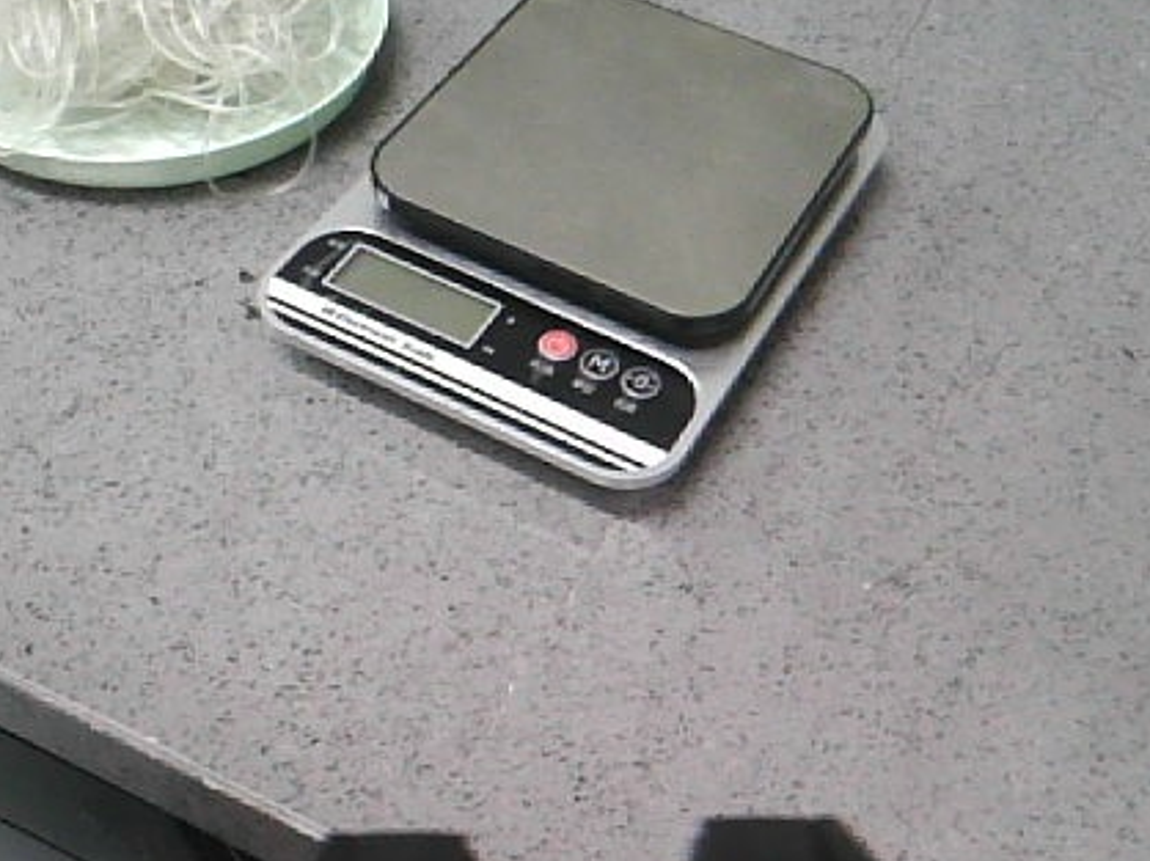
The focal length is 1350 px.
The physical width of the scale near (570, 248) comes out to 0.143 metres.
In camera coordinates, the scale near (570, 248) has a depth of 0.425 metres.
